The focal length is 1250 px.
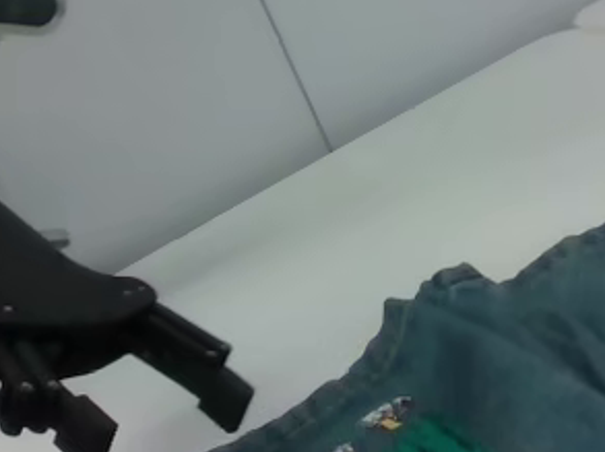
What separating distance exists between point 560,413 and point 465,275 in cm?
13.3

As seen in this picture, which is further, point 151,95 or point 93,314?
point 151,95

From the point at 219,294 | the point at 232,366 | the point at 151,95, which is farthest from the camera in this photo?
the point at 151,95

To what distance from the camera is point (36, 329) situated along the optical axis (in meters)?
0.478

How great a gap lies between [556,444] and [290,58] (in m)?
0.484

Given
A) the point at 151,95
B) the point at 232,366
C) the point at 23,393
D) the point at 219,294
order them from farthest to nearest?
the point at 151,95 > the point at 219,294 > the point at 232,366 > the point at 23,393

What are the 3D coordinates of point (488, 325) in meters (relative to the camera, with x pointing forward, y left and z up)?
(0.526, -0.076, -0.041)

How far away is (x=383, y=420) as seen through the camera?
54.4 centimetres

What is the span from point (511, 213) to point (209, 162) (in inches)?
10.88

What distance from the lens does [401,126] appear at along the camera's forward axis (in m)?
0.884

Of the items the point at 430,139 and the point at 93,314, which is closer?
the point at 93,314

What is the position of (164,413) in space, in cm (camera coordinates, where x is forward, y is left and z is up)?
(63.9, 7.0, -9.5)

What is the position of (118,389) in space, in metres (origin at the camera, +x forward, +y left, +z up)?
(0.691, 0.101, -0.090)

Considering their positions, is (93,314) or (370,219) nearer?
(93,314)

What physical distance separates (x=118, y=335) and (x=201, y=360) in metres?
0.034

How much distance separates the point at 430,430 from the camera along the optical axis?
1.705ft

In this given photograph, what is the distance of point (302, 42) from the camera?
2.892 ft

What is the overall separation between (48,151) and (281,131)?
16.8 centimetres

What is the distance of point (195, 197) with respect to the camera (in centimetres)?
88.8

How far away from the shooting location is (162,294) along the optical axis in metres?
0.793

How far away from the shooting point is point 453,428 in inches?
20.27

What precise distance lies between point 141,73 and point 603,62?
0.307 metres

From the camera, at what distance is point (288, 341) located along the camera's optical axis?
0.653 meters
